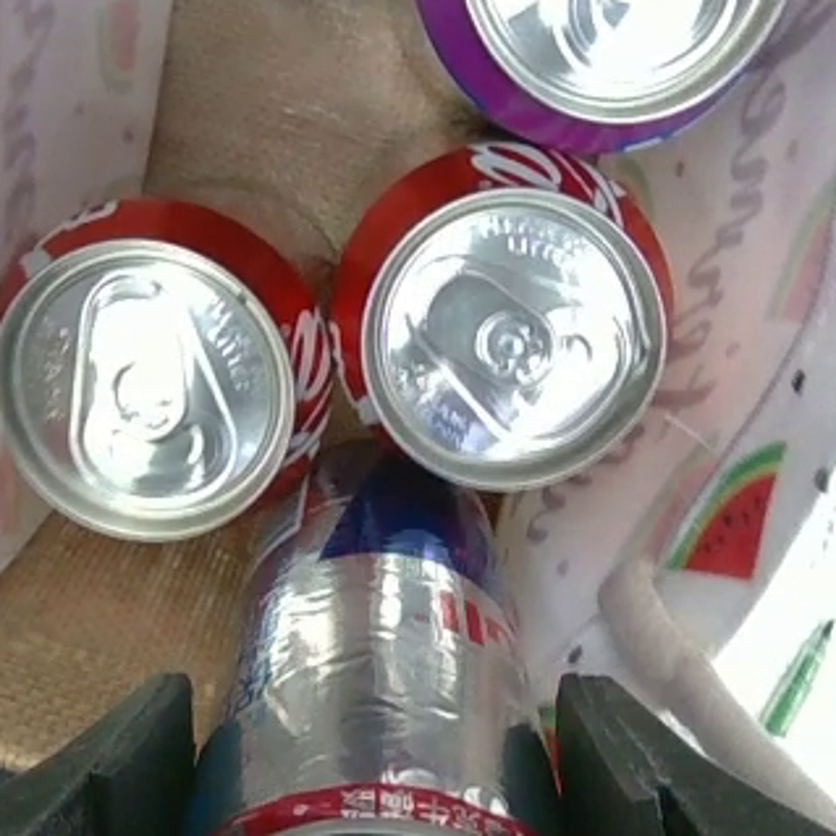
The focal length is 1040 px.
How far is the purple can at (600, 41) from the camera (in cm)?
16.5
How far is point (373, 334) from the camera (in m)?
0.181
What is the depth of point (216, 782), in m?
0.119
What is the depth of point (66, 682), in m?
0.188
